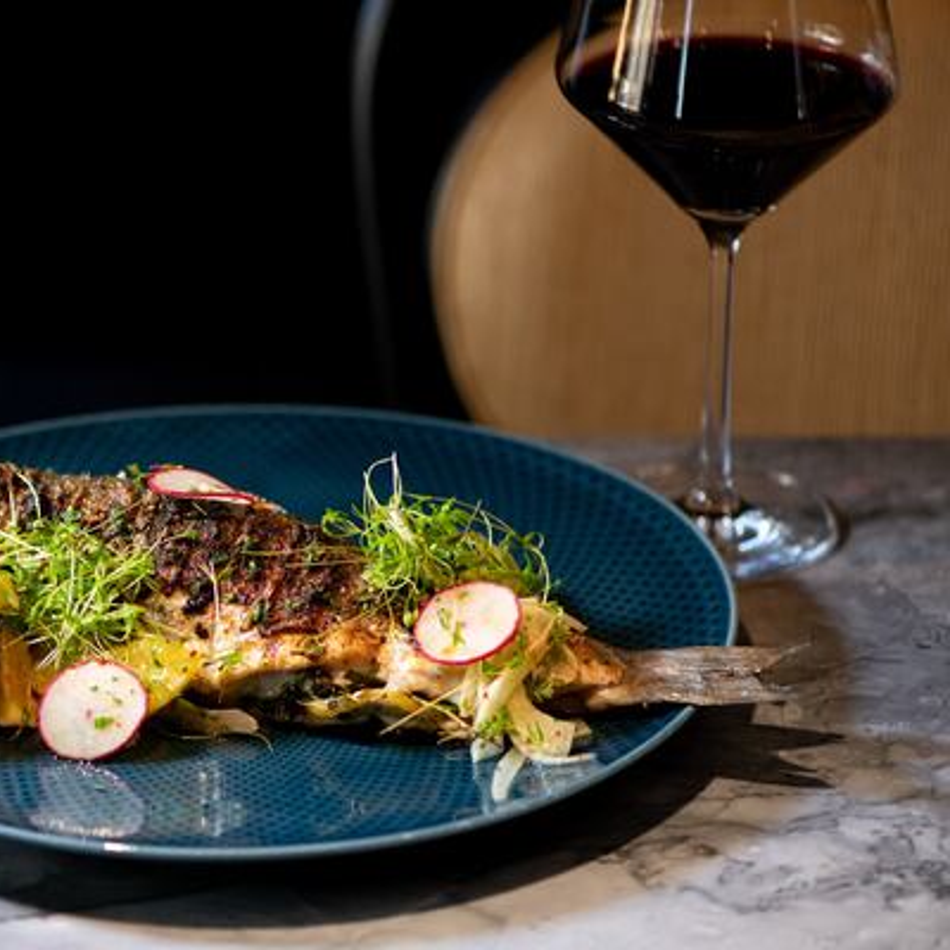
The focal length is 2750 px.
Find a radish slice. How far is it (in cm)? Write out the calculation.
Pixel: (466, 623)
Opposite edges: (416, 644), (518, 602)
Span in the image = √((518 - 416)² + (644 - 602)²) = 110 px
Actual span ≈ 3.1 cm
Depth = focal length · actual span / span in the image = 2750 · 3.1 / 110 = 77.5 cm
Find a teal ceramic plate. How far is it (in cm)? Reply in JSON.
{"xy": [298, 770], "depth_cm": 74.3}
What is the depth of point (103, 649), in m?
0.77
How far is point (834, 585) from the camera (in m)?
0.89
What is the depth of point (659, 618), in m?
0.82
